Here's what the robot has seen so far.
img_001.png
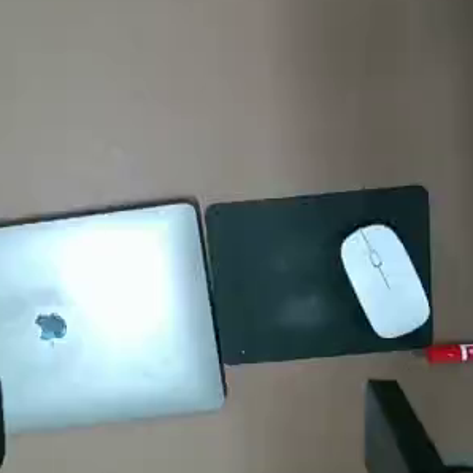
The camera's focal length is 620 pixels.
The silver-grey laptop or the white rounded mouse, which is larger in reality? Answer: The silver-grey laptop
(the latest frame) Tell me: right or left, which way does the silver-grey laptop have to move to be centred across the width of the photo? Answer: Right
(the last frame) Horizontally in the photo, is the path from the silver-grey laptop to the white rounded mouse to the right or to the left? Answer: Right
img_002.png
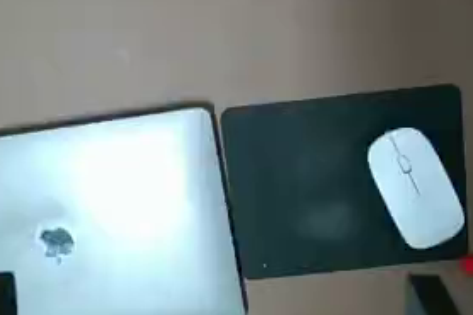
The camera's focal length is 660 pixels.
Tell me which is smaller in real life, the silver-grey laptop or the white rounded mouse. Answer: The white rounded mouse
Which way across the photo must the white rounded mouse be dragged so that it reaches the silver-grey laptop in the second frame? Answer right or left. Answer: Left
